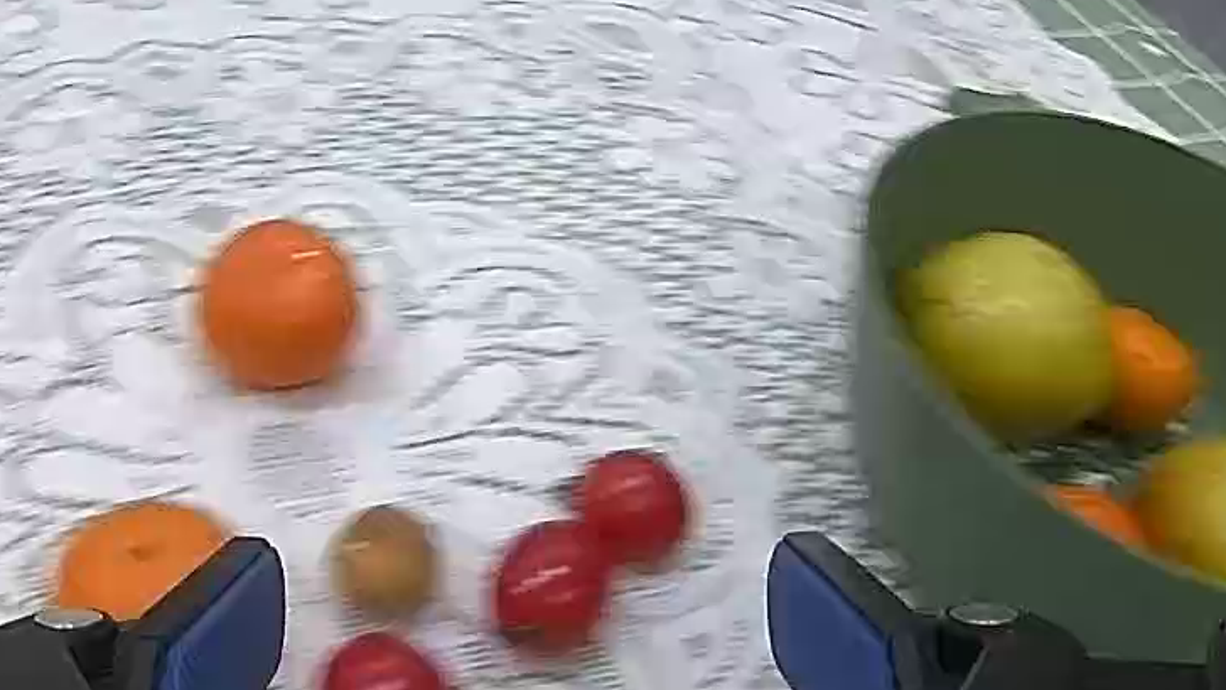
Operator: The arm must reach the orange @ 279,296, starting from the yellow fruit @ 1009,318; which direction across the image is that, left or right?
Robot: Left
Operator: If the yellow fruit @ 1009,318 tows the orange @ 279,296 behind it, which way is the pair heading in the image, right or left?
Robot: Right
